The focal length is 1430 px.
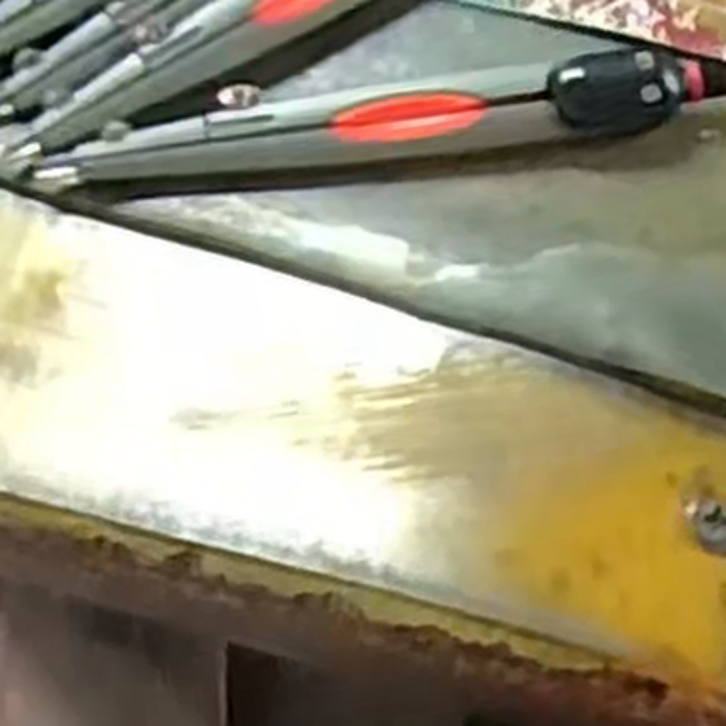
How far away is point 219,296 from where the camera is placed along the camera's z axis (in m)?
0.24

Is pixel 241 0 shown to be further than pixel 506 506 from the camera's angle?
Yes

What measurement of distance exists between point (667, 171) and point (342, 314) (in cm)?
6.4

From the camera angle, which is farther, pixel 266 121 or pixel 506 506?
pixel 266 121

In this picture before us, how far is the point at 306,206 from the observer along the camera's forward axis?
250mm

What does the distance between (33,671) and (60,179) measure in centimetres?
17.3

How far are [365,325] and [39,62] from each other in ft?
0.27

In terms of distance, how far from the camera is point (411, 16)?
0.27 m

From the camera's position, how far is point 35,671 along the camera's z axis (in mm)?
383

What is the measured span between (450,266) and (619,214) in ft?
0.10

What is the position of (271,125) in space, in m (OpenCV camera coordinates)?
(-0.016, -0.042, 0.250)

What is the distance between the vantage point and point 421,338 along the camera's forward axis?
0.24m

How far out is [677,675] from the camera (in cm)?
21.2

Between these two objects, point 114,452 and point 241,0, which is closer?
point 114,452

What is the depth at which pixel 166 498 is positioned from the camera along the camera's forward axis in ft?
0.73

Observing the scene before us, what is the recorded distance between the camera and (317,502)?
8.73 inches

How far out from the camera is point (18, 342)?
0.24m

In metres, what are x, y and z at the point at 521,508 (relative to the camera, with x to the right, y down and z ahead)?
(0.025, 0.023, 0.224)

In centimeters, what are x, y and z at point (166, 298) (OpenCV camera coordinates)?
(-3.3, -1.1, 24.4)

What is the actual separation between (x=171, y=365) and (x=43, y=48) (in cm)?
7.0

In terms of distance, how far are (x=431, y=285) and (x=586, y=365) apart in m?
0.03
